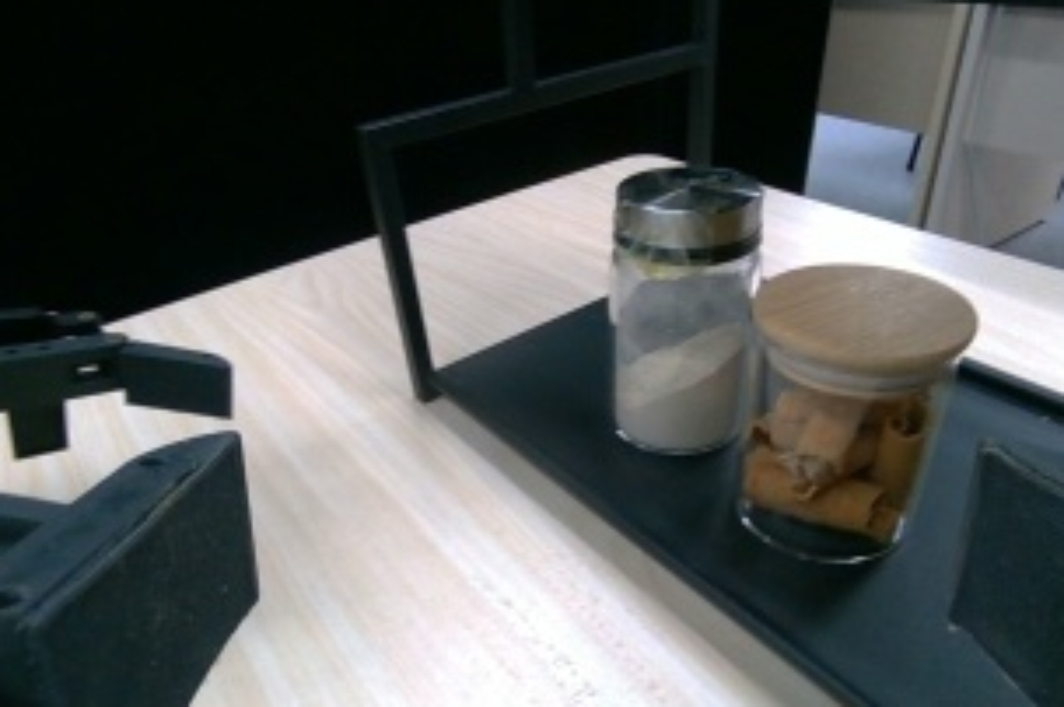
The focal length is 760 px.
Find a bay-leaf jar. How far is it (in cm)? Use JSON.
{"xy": [866, 330], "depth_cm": 26.5}
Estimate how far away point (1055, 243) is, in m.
2.03
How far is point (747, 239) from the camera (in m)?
0.33
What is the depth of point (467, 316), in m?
0.55
